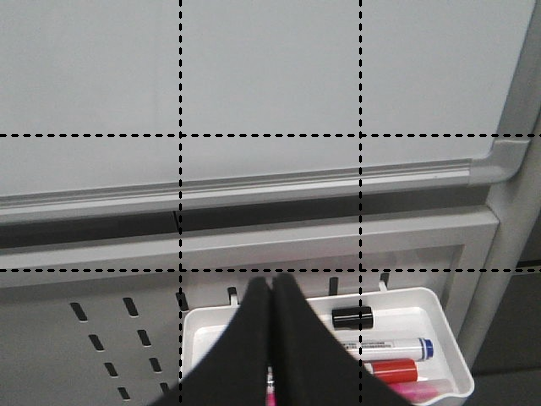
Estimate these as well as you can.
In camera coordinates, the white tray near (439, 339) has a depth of 0.353 m.
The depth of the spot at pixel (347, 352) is 0.075 m.
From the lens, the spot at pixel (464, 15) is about 0.234 m away.
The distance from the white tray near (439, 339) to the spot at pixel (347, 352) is 0.320 m.
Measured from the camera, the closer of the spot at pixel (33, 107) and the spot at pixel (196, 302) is the spot at pixel (33, 107).
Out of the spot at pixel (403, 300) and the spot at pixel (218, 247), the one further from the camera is the spot at pixel (403, 300).
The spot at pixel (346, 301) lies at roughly 0.349 m from the camera.
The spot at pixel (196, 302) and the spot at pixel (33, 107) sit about 0.192 m from each other.
